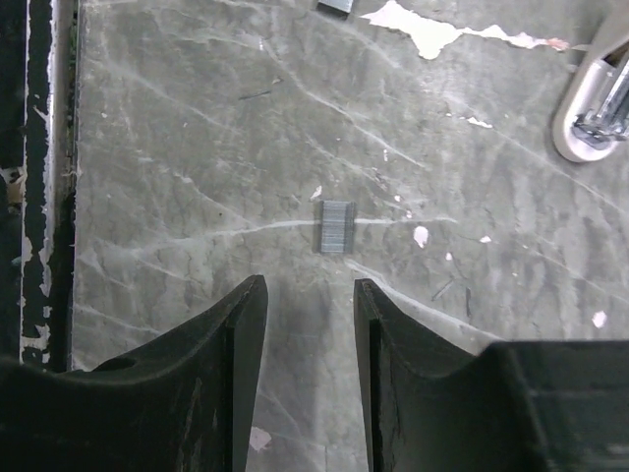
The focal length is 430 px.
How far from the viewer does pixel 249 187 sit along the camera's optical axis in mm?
165

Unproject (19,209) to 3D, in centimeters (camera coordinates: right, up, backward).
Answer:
(-10.7, 0.9, -15.6)

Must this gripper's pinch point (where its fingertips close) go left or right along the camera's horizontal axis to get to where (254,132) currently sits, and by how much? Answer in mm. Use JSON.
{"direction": "left", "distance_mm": 21}

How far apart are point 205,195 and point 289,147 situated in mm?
37

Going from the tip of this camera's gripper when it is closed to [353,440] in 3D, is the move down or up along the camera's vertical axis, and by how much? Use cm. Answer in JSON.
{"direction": "down", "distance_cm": 6.8}

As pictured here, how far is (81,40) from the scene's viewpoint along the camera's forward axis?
0.15 metres

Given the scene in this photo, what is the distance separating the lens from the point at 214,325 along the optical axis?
0.10 metres

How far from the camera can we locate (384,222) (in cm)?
17.3

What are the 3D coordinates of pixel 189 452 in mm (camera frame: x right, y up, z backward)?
(-20, -34, -68)

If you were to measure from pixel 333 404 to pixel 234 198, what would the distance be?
0.09m

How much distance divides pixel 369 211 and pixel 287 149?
1.59 inches

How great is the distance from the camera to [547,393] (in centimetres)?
3.1

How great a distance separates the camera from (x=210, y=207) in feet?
0.54

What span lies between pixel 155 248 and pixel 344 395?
9.7cm

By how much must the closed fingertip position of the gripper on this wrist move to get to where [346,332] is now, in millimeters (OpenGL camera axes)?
(15, -22, -26)

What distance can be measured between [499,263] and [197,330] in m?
0.14

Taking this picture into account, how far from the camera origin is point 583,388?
0.03 meters

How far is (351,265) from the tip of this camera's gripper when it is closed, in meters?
0.03

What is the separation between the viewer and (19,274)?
6.20 inches

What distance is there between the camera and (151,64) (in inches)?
6.17

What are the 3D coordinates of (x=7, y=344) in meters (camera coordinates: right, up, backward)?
(-0.113, -0.040, -0.159)

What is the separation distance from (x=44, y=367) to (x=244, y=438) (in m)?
0.10
